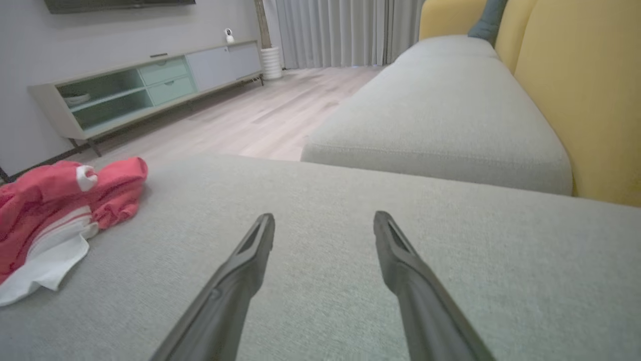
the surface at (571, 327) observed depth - 0.16 m
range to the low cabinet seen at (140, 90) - 1.88 m
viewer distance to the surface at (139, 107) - 2.00 m
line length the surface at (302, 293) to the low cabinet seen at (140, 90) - 2.37 m
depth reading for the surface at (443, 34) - 2.17 m
